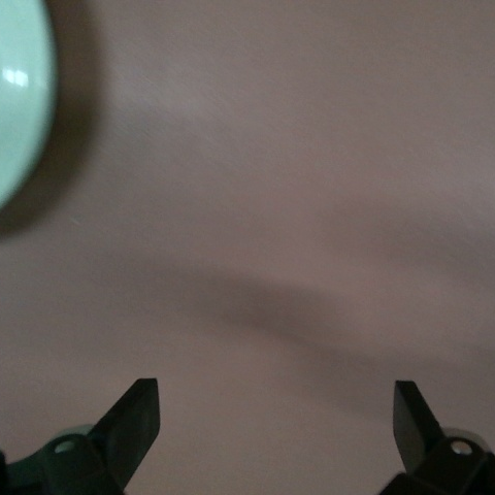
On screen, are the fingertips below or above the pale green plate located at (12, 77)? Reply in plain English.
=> In the 2D image, the fingertips are below the pale green plate located at (12, 77).
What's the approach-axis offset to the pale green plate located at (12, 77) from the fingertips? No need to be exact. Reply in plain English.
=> The approach depth from the fingertips to the pale green plate is about 5 centimetres.
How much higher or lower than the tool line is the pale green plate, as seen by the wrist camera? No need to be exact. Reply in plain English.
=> Viewed through the wrist-mounted camera, the pale green plate is displaced vertically from the gripper's boresight by 15 centimetres up.
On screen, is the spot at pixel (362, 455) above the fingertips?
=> No.
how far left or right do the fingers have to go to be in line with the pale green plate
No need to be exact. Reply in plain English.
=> Seen from the wrist camera, the pale green plate is offset from the fingertips by 14 centimetres left.
